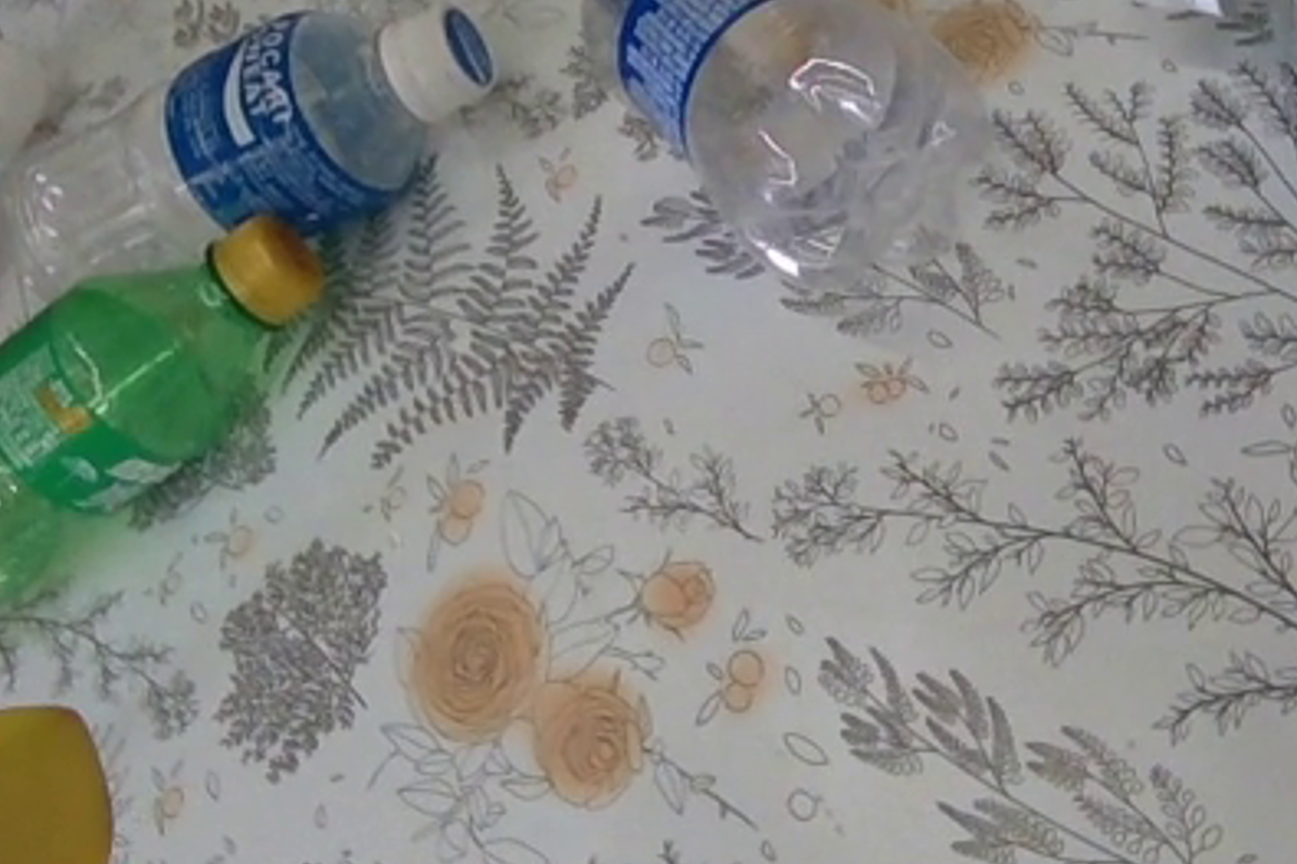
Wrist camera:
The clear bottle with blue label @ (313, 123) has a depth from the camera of 37 centimetres.
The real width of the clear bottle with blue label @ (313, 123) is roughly 5 centimetres.
